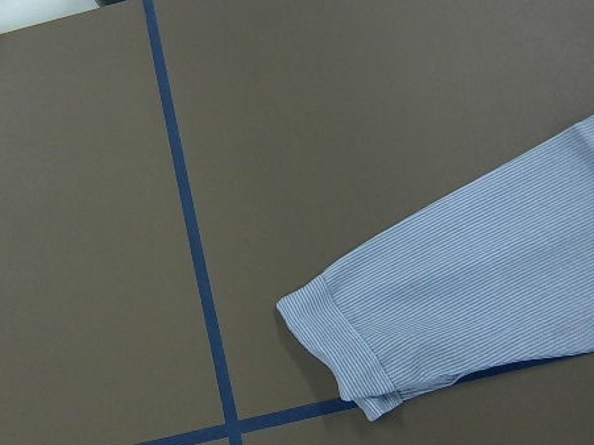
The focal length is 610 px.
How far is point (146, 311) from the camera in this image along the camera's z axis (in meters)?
0.495

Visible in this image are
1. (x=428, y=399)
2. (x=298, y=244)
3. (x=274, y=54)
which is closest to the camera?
(x=428, y=399)

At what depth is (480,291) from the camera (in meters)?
0.491

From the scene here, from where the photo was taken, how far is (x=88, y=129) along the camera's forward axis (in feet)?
1.773

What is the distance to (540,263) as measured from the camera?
1.625 ft

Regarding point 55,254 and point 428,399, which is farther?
point 55,254

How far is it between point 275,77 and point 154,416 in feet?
1.004

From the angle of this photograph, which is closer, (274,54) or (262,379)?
(262,379)

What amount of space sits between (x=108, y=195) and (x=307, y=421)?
0.252m

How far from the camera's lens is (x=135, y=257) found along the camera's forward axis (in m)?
0.508

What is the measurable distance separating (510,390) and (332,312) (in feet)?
0.470

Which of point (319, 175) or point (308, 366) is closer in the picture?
point (308, 366)

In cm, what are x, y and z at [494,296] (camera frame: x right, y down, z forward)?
(15.3, 5.8, 49.0)

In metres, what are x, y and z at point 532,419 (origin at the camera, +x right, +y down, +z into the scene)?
(0.173, 0.145, 0.466)

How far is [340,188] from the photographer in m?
0.518

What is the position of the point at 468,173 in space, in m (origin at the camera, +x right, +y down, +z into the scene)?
(0.141, -0.041, 0.518)

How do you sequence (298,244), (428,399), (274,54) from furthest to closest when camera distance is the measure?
1. (274,54)
2. (298,244)
3. (428,399)

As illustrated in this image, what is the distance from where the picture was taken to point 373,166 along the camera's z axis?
1.713 ft

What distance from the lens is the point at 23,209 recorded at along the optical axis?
1.712 ft

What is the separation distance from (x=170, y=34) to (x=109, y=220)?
0.184 metres

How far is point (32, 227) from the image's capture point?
51.7cm

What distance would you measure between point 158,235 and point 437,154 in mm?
244

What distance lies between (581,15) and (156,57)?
377 mm
